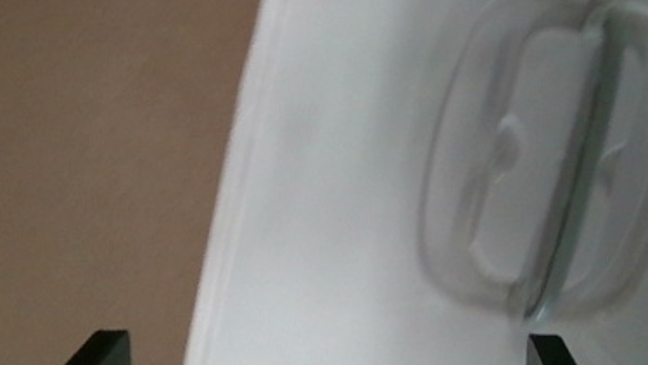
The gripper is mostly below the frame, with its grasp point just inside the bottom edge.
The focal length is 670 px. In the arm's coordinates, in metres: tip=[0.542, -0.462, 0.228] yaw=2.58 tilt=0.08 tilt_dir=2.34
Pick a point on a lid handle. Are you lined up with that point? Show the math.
Lid handle: pixel (588, 149)
Going straight down, the gripper lands at: (329, 242)
Offset right in the image ≈ 0.098 m
Offset up in the image ≈ 0.031 m
Image right, in the arm's axes = (cos(yaw), sin(yaw)) = (cos(2.58), sin(2.58)) = (-0.846, 0.533)
Image up, in the arm's axes = (-sin(yaw), cos(yaw)) = (-0.533, -0.846)
Move = offset right · image right + offset up · image up = 0.098 · (-0.846, 0.533) + 0.031 · (-0.533, -0.846) = (-0.099, 0.026) m
Goal = tip + move = (0.542, -0.462) + (-0.099, 0.026) = (0.443, -0.436) m
Distance to move = √((-0.099)² + 0.026²) = 0.102 m
Lined up (within 0.02 m)? 0.102 ≥ 0.02, so no
